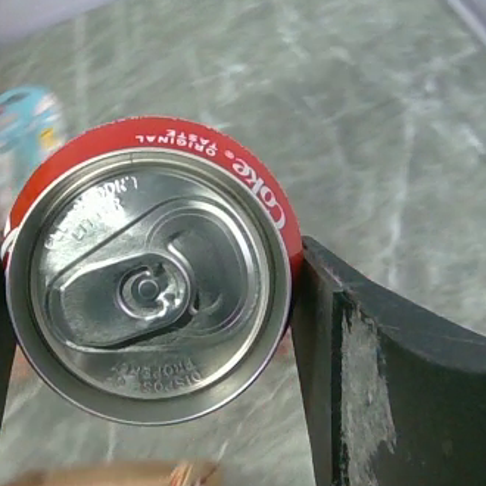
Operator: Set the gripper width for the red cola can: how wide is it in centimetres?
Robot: 5.8
